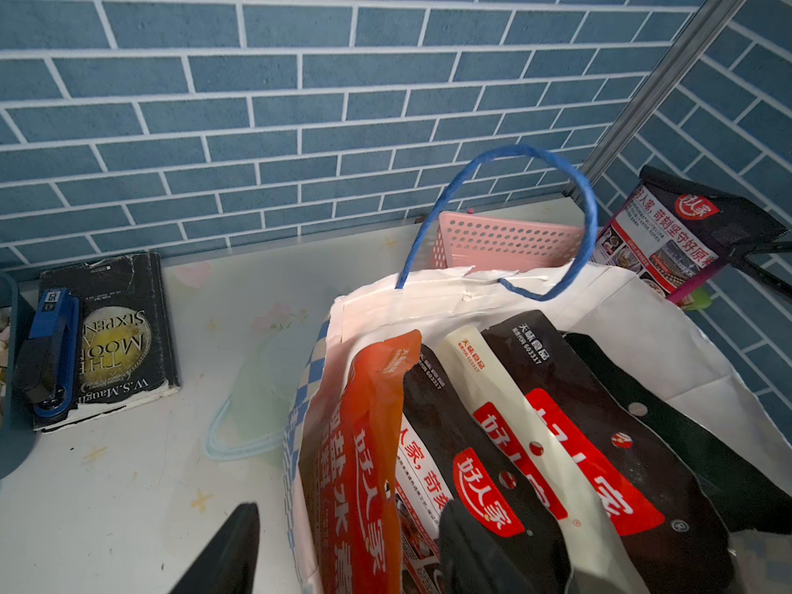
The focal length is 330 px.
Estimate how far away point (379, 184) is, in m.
0.56
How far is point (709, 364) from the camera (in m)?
0.21
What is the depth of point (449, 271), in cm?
22.5
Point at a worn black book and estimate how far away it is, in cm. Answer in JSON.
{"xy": [125, 374], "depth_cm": 41.1}
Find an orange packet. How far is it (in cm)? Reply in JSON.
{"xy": [357, 543], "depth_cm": 18.6}
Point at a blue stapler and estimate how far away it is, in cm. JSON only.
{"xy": [43, 378], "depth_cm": 34.9}
